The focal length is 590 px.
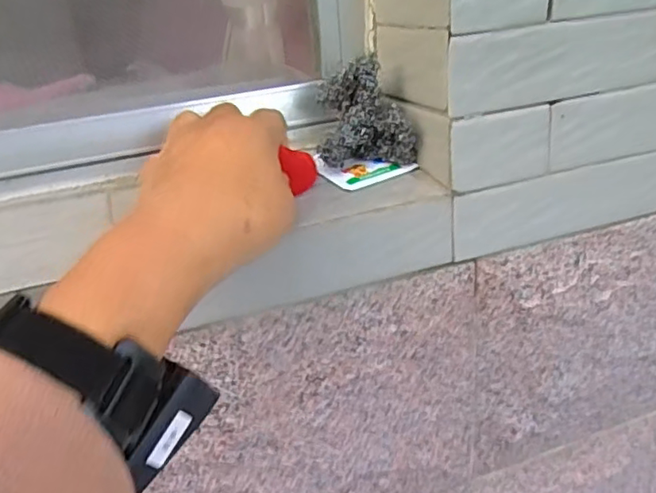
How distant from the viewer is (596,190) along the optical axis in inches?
16.04

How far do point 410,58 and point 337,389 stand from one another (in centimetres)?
21.7

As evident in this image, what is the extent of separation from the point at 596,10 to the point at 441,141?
0.122m

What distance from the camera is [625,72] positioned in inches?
14.99

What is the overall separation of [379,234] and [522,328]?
142 millimetres

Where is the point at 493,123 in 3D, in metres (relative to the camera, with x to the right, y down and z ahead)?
(0.101, -0.075, 0.362)

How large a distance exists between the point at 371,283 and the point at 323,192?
6.5cm

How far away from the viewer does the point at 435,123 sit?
363mm

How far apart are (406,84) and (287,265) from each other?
0.145 metres

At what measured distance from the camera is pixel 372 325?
37.9 cm

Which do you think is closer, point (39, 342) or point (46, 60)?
point (39, 342)

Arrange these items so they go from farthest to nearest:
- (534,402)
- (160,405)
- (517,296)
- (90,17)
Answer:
(534,402)
(517,296)
(90,17)
(160,405)

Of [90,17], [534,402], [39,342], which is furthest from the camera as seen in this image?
[534,402]

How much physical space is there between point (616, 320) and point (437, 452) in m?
0.170

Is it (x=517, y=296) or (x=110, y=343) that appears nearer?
(x=110, y=343)

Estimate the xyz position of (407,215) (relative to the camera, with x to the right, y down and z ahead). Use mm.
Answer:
(49, -19, 361)

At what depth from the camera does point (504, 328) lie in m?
0.420

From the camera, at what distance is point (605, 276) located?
0.432m

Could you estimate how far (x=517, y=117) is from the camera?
1.201 feet

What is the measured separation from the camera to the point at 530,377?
0.446 m

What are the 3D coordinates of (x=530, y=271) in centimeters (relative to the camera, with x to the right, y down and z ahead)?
(14.0, 1.7, 40.9)

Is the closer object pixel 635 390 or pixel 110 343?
pixel 110 343

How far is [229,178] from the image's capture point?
27.6 centimetres
